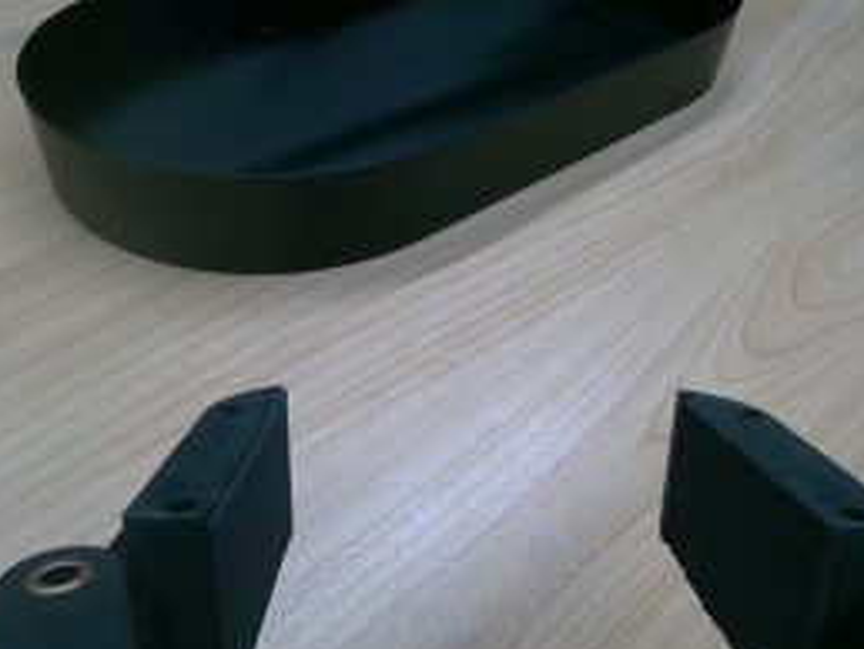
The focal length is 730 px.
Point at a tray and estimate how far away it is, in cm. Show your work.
Pixel: (272, 135)
Edge pixels: (38, 135), (624, 135)
Size in pixels = 624 - 38 = 586 px
Real size ~ 19.2 cm
Depth = focal length * real size / size in pixels = 730 * 19.2 / 586 = 23.9 cm
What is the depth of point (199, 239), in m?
0.196
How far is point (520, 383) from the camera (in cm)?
18.2
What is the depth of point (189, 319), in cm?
19.2
